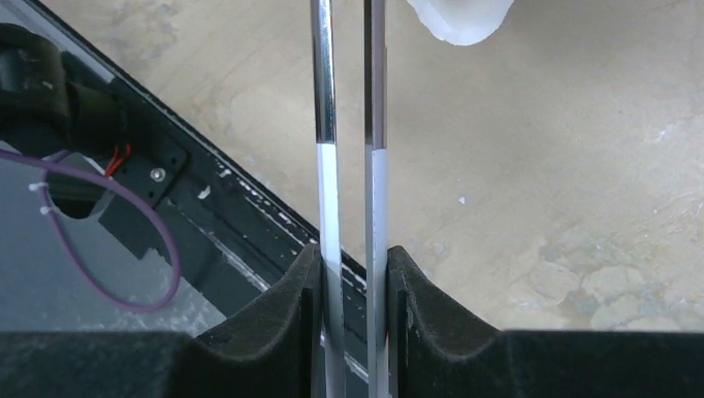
Q1. Find the depth of the point at (156, 17).
Options: 17.5 centimeters | 28.5 centimeters | 10.7 centimeters | 46.5 centimeters
A1. 46.5 centimeters

Q2. Does the point at (514, 68) lie beyond 21 centimeters of the camera?
Options: Yes | No
A2. Yes

Q3. What's the range from the camera to the point at (59, 112)?
Options: 61.7 centimeters | 34.7 centimeters | 19.5 centimeters
A3. 34.7 centimeters

Q4. How far into the scene is the point at (110, 99), counting from the camera?
Options: 44.0 centimeters | 86.7 centimeters | 31.4 centimeters | 61.8 centimeters
A4. 44.0 centimeters

Q5. Where along the depth axis is the point at (685, 285), counting from the camera?
Options: 15.1 centimeters | 7.1 centimeters | 32.2 centimeters
A5. 32.2 centimeters

Q6. Less than 50 centimeters between the lens and the point at (360, 337)?
Options: Yes | No
A6. Yes

